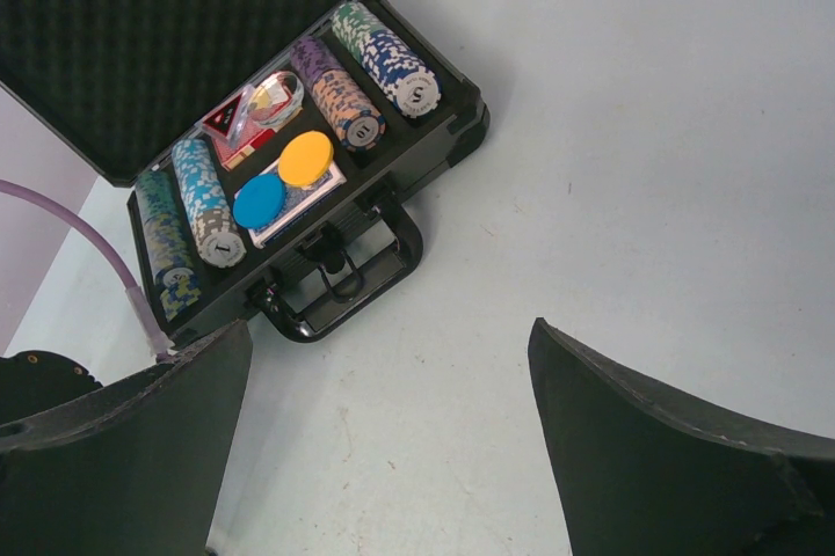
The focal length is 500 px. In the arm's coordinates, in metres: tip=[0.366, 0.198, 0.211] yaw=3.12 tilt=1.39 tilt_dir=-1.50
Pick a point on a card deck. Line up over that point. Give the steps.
Card deck: at (318, 189)
Spot straight below the gripper: (536, 438)
Error right in the picture ≈ -0.130 m
Error up in the picture ≈ 0.189 m
Picture right, in the arm's axes = (cos(yaw), sin(yaw)) = (cos(3.12), sin(3.12)) = (-1.000, 0.022)
Picture up, in the arm's axes = (-sin(yaw), cos(yaw)) = (-0.022, -1.000)
Move = error right * picture right + error up * picture up = -0.130 * (-1.000, 0.022) + 0.189 * (-0.022, -1.000) = (0.126, -0.192) m
Goal = tip + move = (0.366, 0.198) + (0.126, -0.192) = (0.492, 0.006) m
Length of the move = sqrt(0.126^2 + (-0.192)^2) = 0.230 m
Lined up already (within 0.02 m)? 0.230 >= 0.02, so no
